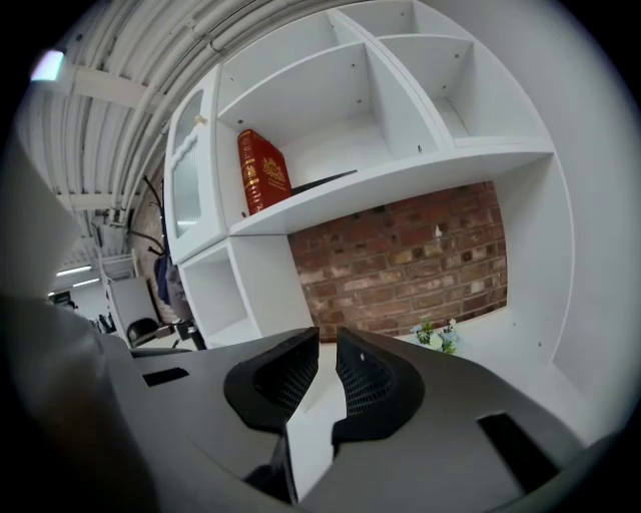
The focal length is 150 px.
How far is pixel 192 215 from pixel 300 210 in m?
0.293

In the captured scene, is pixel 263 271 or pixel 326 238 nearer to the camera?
pixel 263 271

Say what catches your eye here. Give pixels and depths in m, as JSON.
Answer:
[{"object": "book", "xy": [263, 169], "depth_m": 0.347}]

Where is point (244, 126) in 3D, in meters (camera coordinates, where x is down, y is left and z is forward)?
(-0.364, 0.229, 0.317)

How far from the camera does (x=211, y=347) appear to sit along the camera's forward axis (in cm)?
37.4

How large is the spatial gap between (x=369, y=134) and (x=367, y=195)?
0.287 m

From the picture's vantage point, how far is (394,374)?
56mm

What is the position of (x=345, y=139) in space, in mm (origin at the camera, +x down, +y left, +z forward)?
(-364, -59, 403)

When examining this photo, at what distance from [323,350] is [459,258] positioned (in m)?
0.578

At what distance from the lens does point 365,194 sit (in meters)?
0.259

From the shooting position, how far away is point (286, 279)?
1.415 ft

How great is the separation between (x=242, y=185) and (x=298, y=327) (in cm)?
41.7

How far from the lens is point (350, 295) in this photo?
1.752 ft

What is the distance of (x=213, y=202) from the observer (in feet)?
0.817

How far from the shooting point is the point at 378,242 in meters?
0.479

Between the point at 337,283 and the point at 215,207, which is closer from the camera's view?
the point at 215,207

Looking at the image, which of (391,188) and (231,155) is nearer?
(391,188)

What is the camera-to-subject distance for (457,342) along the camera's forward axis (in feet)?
0.837
